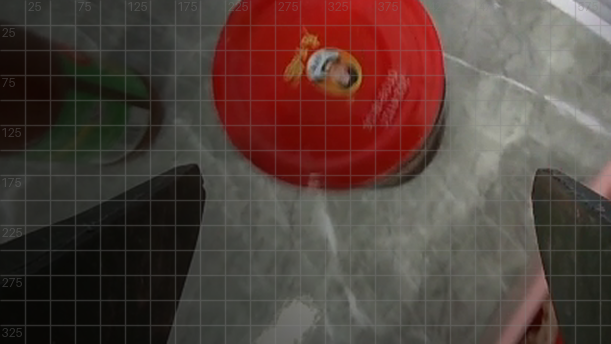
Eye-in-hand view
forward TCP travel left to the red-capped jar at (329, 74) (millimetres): 28
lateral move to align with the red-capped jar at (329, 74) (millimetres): left by 10
